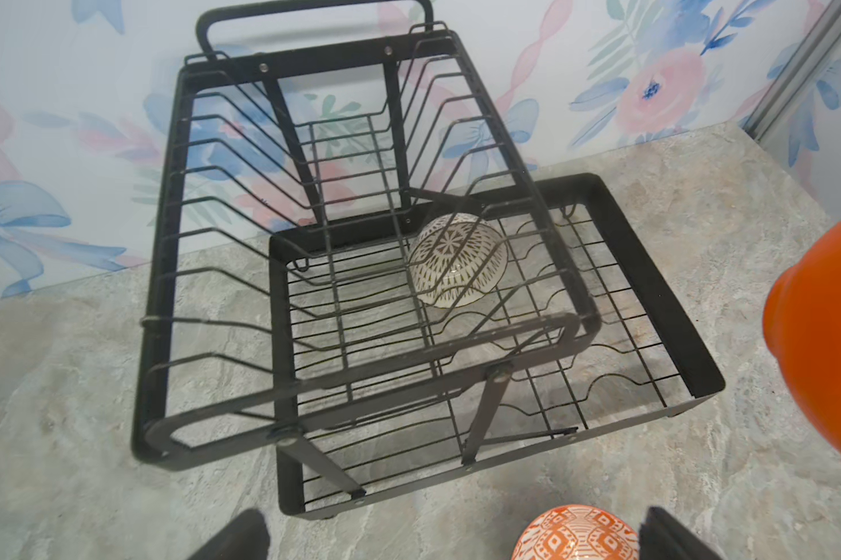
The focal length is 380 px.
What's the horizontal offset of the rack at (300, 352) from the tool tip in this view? Estimate: 6.8 in to the left.
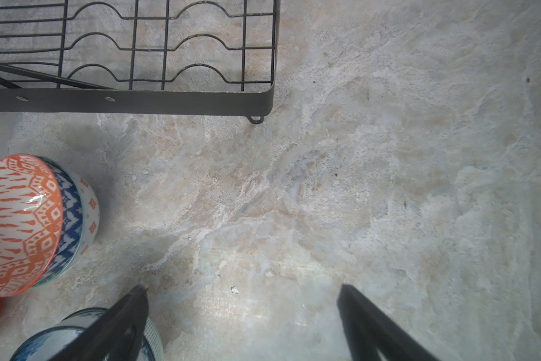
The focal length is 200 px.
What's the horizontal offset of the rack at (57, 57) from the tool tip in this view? Estimate: 9.9 in to the left.
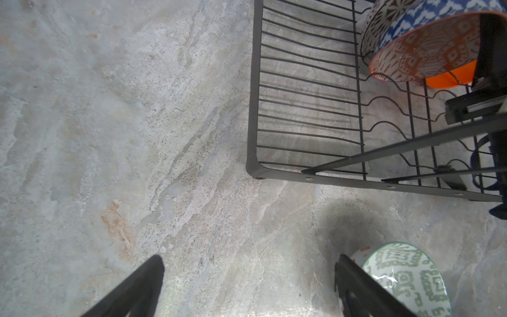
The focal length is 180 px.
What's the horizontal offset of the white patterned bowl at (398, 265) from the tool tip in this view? Estimate: 7.0 in to the right.
